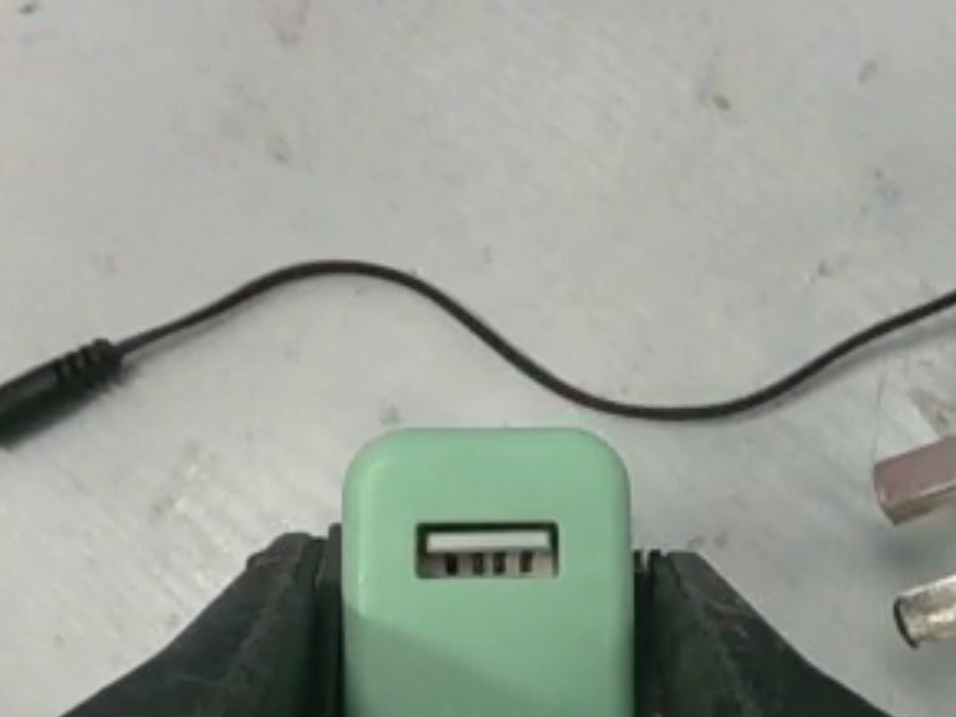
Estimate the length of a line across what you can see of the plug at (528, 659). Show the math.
Real span ≈ 2.5 cm
Opposite edges: (342, 664), (635, 657)
Span in pixels = √((635 - 342)² + (664 - 657)²) = 293 px
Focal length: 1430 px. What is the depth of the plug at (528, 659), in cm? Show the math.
Distance = focal length × real span / span in pixels = 1430 × 2.5 / 293 = 12.2 cm
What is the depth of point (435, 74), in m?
0.222
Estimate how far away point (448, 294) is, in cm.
21.4
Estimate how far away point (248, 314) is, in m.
0.223
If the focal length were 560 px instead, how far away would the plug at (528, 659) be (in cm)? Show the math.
Distance = focal length × real span / span in pixels = 560 × 2.5 / 293 = 4.8 cm
